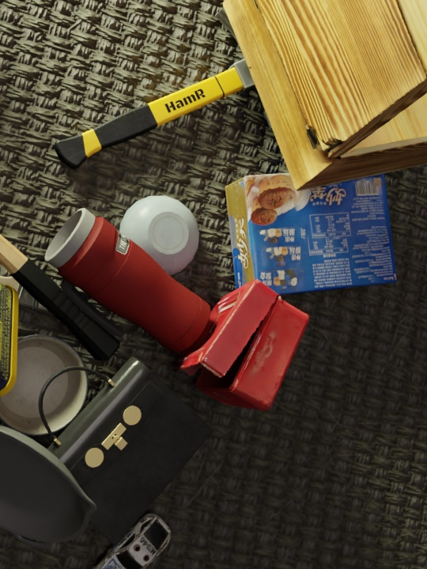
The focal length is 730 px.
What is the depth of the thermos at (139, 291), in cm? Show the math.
Edges: (59, 229), (203, 343)
Physical size across the view ≈ 22.1 cm
Size in the image = sqrt((203 - 59)^2 + (343 - 229)^2) = 184 px
Depth = focal length * physical size / size in the image = 730 * 22.1 / 184 = 87.7 cm
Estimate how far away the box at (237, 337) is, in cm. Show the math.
Edges: (278, 294), (216, 400)
Physical size across the view ≈ 14.6 cm
Size in the image = sqrt((278 - 216)^2 + (400 - 294)^2) = 123 px
Depth = focal length * physical size / size in the image = 730 * 14.6 / 123 = 86.7 cm
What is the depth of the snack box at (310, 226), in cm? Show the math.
Edges: (229, 233), (391, 233)
Physical size across the view ≈ 21.3 cm
Size in the image = 391 - 229 = 162 px
Depth = focal length * physical size / size in the image = 730 * 21.3 / 162 = 96.0 cm
